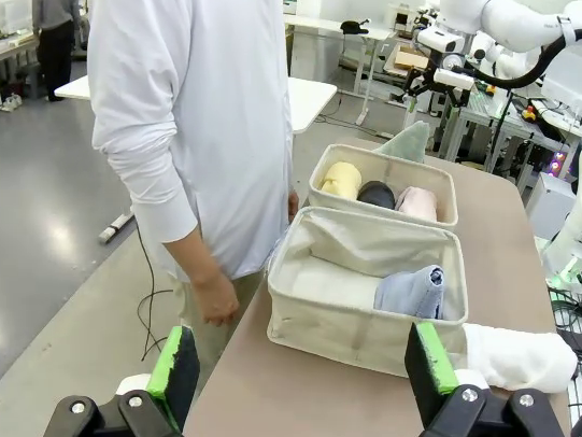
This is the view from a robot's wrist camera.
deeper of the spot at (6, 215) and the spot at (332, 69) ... spot at (332, 69)
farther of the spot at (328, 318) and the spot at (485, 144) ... spot at (485, 144)
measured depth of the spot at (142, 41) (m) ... 0.5
